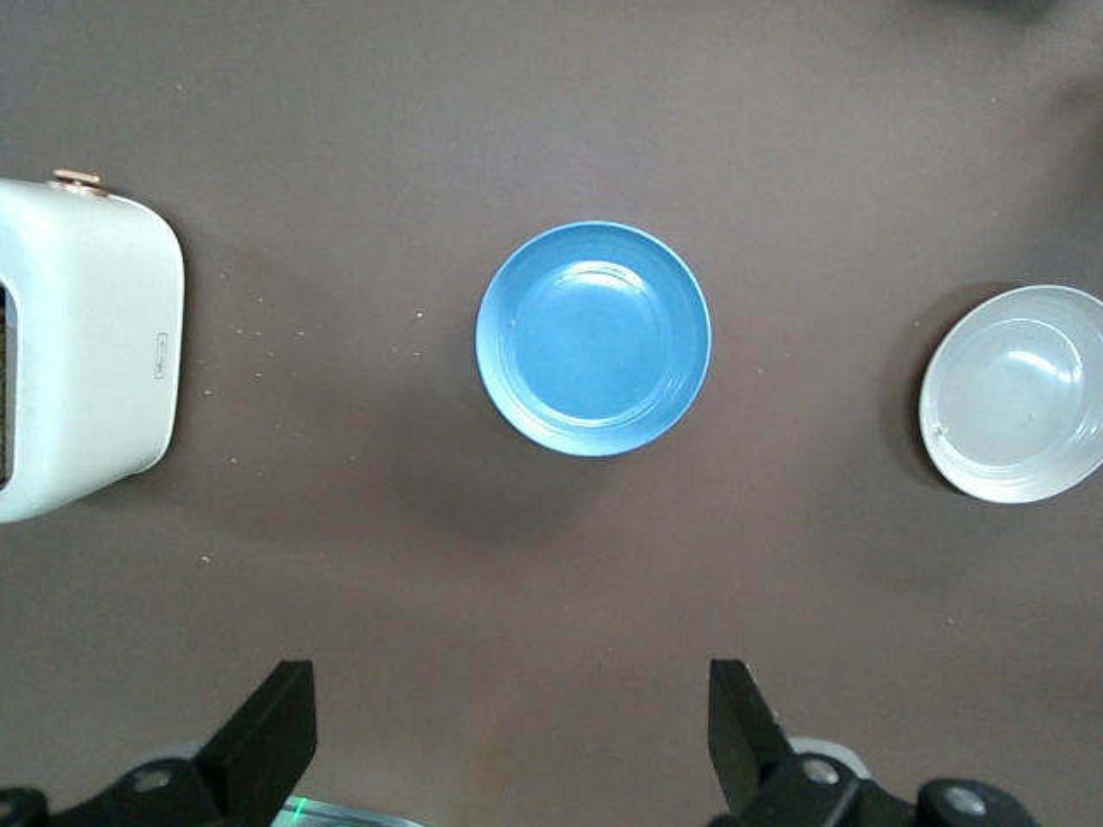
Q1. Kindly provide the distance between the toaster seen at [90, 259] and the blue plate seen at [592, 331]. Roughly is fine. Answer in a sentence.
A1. In the real scene, the toaster seen at [90, 259] and the blue plate seen at [592, 331] are separated by 14 inches, point to point.

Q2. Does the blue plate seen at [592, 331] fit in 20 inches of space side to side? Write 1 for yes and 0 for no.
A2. 1

